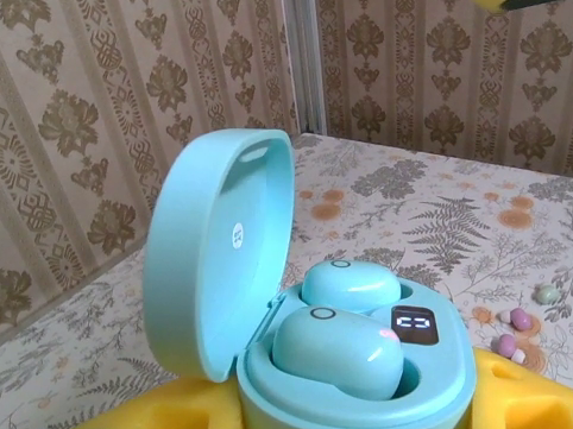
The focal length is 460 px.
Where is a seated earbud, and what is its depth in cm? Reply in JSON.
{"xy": [340, 348], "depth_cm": 6.7}
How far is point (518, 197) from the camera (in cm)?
60.9
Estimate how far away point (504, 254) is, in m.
0.51
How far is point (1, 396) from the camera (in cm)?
39.7
